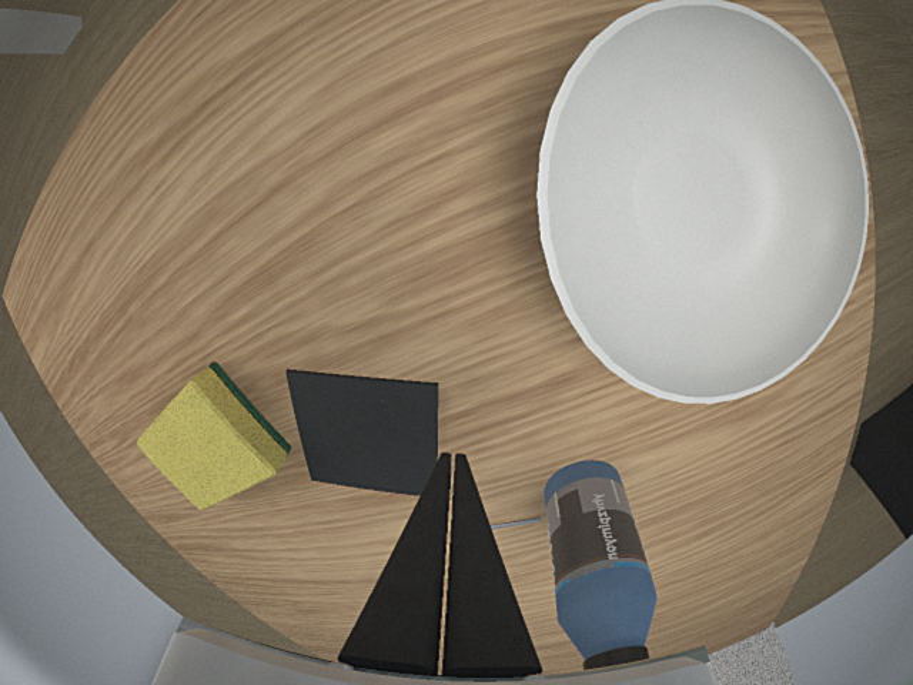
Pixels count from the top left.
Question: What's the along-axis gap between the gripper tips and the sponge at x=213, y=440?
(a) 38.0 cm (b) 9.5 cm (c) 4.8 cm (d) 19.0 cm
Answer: (c)

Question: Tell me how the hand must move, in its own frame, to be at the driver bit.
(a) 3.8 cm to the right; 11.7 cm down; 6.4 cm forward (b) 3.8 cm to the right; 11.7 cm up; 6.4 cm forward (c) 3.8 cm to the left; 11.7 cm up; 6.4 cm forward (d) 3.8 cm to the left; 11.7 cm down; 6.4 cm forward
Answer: (a)

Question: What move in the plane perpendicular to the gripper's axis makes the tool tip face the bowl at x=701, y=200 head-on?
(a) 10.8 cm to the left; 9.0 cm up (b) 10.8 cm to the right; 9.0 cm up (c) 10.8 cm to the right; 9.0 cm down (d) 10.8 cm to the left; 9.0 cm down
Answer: (b)

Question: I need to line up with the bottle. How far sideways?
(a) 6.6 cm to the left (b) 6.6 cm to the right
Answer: (b)

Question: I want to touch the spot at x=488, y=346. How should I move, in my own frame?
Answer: 1.4 cm to the right; 1.3 cm up; 6.8 cm forward

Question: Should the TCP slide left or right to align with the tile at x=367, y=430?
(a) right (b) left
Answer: (b)

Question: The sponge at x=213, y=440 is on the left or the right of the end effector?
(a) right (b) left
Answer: (b)

